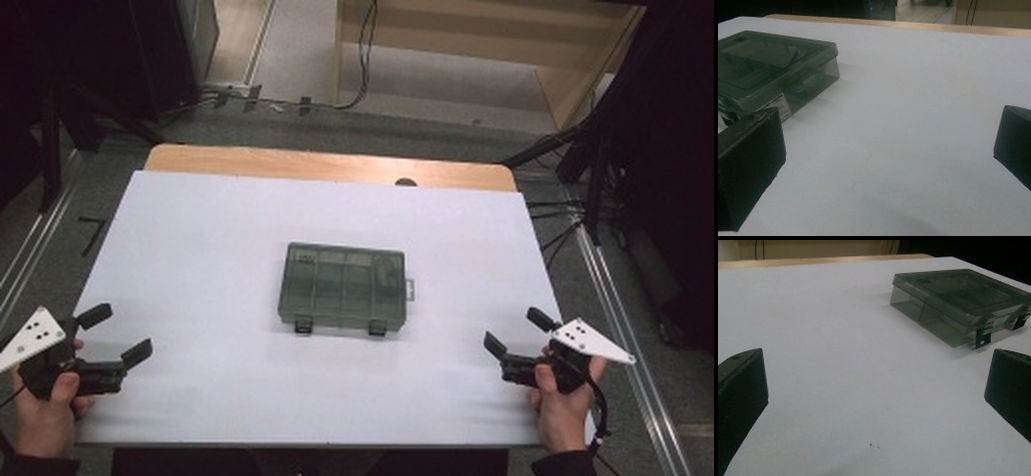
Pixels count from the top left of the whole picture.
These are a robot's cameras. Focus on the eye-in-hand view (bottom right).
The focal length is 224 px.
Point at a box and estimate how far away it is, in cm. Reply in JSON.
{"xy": [963, 301], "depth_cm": 29.4}
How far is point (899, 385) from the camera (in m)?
0.210
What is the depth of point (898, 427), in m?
0.173
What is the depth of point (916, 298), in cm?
29.9
